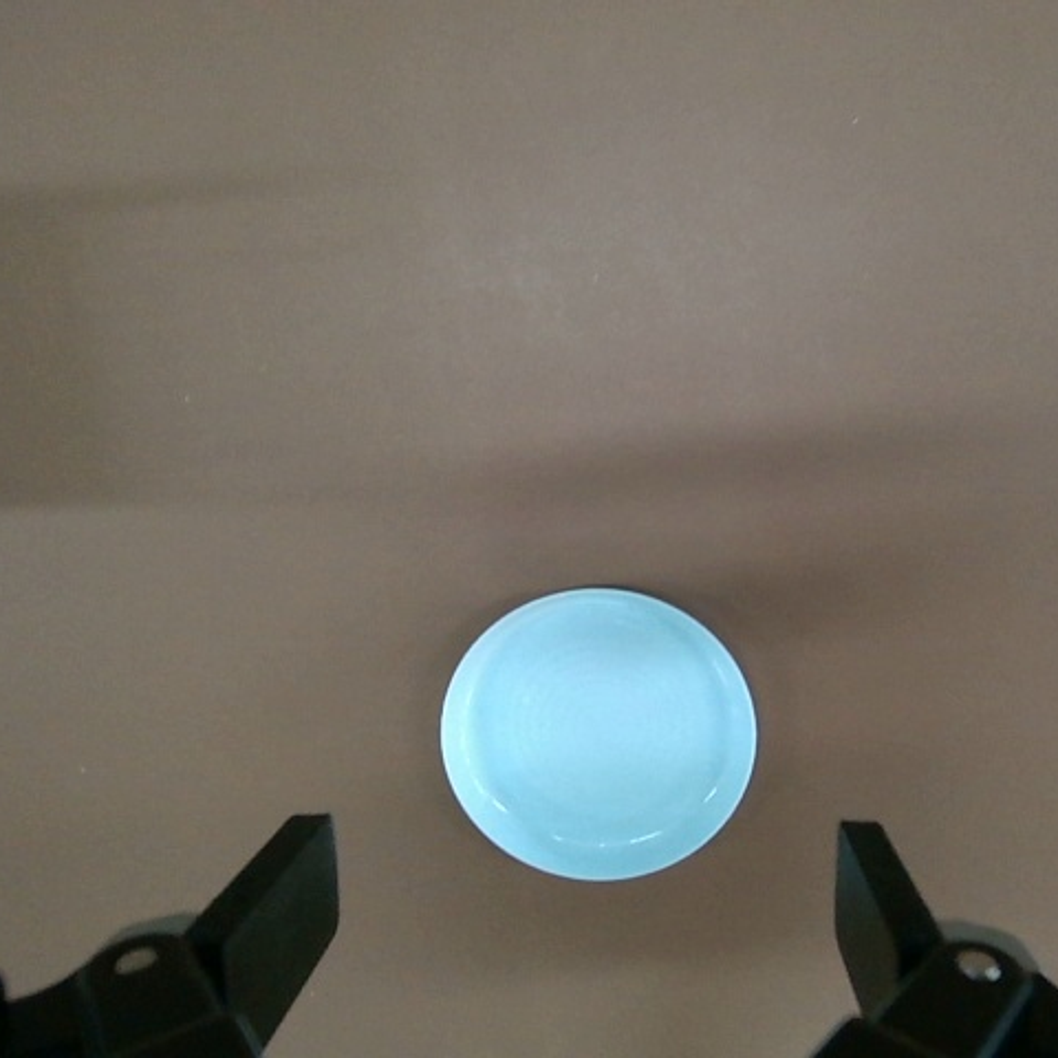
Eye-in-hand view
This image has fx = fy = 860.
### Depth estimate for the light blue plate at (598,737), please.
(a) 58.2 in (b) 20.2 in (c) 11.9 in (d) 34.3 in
(b)

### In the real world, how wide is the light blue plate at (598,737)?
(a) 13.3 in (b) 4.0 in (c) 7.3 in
(c)

